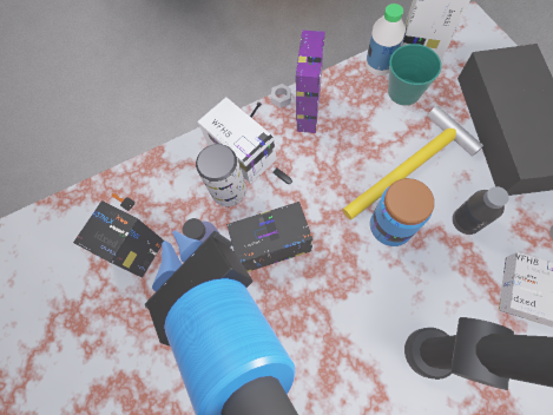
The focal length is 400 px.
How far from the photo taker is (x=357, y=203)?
2.239 feet

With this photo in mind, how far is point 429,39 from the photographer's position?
2.419ft

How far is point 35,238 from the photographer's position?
2.362 ft

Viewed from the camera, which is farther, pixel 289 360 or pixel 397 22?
pixel 397 22

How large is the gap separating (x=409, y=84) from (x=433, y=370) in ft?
1.528

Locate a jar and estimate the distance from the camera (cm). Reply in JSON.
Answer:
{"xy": [401, 211], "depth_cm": 56.6}

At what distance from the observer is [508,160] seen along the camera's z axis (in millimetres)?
653

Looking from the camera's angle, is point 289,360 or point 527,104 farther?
point 527,104

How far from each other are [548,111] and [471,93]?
0.131m

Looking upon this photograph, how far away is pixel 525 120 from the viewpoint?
662 mm

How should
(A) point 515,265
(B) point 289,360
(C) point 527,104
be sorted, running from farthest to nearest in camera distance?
(C) point 527,104
(A) point 515,265
(B) point 289,360

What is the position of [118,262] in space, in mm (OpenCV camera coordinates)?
(-234, 81, 587)

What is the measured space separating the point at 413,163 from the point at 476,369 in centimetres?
38.3

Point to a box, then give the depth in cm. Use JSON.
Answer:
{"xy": [119, 239], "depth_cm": 57.6}

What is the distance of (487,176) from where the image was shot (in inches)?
28.09

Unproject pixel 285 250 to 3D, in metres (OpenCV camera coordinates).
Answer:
(0.015, 0.067, 0.622)

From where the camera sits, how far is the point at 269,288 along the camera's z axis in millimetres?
667

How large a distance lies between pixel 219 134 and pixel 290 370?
481mm

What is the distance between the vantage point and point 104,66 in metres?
1.887
